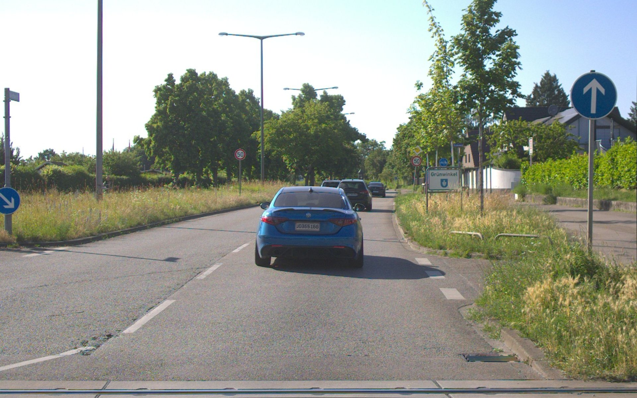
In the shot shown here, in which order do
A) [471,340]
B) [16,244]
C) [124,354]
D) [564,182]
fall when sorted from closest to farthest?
[124,354], [471,340], [16,244], [564,182]

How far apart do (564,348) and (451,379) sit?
1431 millimetres

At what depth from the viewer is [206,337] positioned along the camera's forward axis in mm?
11449

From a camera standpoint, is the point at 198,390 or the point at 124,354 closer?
the point at 198,390

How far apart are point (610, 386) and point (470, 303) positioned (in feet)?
20.0

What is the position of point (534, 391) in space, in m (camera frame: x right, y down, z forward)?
(1.69, 1.51, 8.80)

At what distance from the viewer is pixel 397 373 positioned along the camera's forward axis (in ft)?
31.1

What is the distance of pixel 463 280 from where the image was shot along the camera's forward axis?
18421 millimetres

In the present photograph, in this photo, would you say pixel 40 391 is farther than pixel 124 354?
No

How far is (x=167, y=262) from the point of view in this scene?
2086 centimetres

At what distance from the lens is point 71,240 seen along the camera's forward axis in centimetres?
2550

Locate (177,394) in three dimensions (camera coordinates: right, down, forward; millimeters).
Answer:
(-1048, 1498, 8603)

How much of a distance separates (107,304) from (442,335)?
14.9 feet

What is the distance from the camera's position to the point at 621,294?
12932 millimetres

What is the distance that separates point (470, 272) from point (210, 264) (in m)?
4.59

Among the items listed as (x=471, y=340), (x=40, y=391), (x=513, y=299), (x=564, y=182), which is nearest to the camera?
(x=40, y=391)

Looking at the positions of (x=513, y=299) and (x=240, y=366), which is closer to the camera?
(x=240, y=366)

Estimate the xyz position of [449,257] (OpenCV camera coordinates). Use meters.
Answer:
(2.75, 1.27, 23.46)

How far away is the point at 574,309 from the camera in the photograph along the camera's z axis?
10.8 meters

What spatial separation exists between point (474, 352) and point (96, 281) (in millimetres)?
8077

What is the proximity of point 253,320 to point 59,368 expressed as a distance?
140 inches

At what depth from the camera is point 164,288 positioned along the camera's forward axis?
1614 cm

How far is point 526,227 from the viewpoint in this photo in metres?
24.1
